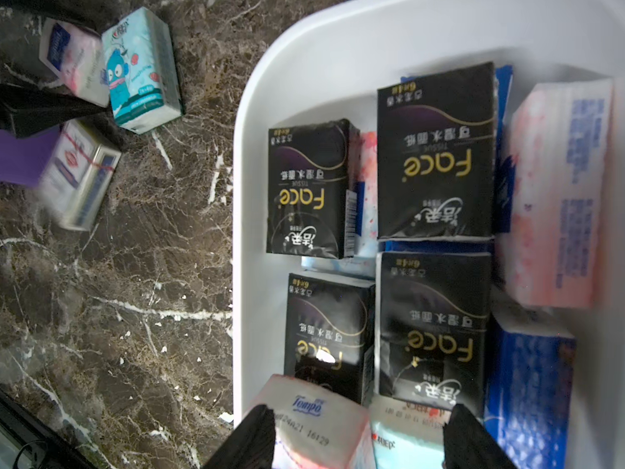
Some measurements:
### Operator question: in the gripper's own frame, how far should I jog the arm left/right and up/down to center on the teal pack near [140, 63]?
left: 17.1 cm / up: 11.5 cm

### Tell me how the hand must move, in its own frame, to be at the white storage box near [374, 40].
right: 0.7 cm / up: 11.1 cm / forward: 9.0 cm

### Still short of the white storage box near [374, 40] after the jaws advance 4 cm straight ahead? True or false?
true

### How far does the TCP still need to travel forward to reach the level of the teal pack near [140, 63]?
19.7 cm

